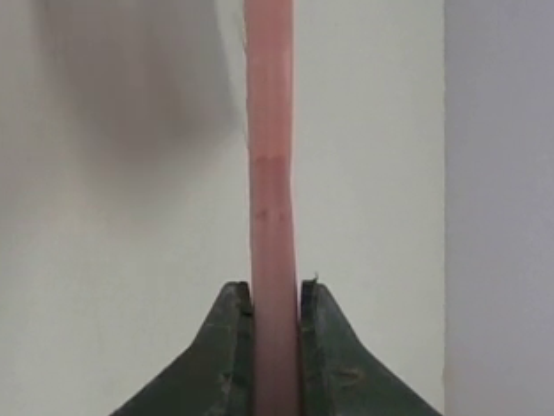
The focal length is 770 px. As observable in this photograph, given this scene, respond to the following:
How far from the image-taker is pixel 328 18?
345 millimetres

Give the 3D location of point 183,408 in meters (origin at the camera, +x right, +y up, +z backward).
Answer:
(-0.011, -0.022, -0.086)

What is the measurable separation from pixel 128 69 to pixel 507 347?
0.305 m

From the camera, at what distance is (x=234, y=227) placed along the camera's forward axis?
1.041 feet

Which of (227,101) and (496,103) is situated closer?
(227,101)

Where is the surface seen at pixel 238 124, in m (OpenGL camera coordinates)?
(-0.016, 0.034, -0.311)

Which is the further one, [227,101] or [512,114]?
[512,114]

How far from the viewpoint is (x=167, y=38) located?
27.7 centimetres

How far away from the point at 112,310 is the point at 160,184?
0.160 ft

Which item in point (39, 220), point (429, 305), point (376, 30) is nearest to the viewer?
point (39, 220)

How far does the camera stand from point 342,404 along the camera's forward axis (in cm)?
8.6

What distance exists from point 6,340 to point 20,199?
0.046 metres

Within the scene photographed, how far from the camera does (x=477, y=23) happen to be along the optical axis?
418mm

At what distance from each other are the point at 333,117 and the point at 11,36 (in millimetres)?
168

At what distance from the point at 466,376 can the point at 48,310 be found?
311 millimetres

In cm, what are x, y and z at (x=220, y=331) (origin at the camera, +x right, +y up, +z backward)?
(-0.8, -1.8, -11.4)

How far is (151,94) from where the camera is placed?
0.901 feet

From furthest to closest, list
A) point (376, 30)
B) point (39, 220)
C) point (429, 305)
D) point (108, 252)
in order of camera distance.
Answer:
1. point (429, 305)
2. point (376, 30)
3. point (108, 252)
4. point (39, 220)

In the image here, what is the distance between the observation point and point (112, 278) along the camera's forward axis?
273 mm

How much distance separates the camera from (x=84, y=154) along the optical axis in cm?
25.6

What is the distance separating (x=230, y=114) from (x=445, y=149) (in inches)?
7.23

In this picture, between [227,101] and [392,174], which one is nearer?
[227,101]

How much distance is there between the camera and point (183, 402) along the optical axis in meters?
0.087
